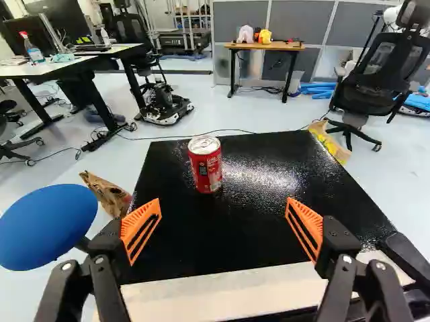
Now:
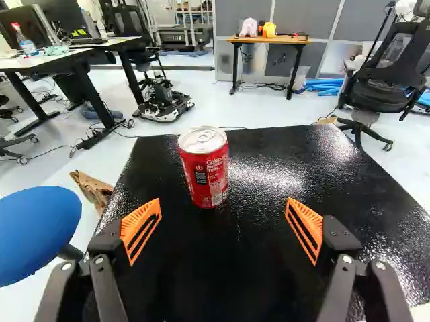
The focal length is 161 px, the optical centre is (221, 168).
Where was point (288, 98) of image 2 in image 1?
[284, 101]
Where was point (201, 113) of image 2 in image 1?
[201, 116]
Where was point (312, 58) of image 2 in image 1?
[306, 63]
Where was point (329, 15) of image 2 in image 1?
[322, 22]
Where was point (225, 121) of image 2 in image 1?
[223, 124]
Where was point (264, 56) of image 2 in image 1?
[260, 61]
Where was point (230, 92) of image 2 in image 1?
[228, 96]
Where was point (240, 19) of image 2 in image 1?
[238, 26]
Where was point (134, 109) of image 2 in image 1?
[136, 112]
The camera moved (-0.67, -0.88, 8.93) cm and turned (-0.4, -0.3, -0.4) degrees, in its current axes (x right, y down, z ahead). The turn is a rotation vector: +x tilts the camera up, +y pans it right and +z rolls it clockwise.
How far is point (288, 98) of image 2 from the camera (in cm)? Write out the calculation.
Match in image 1: (284, 101)
Lens distortion: small
With the camera's turn undone = (284, 101) rotated by (0.4, 0.3, 0.4) degrees = (286, 100)
Parallax in x = 286 - 288 = -2 px, too small to triangulate
Estimated depth ≈ 240.0 cm
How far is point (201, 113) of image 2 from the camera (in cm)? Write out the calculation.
Match in image 1: (201, 116)
Lens distortion: small
With the camera's turn undone = (201, 116) rotated by (0.4, 0.3, 0.4) degrees = (202, 115)
Parallax in y = 115 - 113 = 2 px, too small to triangulate
Estimated depth ≈ 212.2 cm
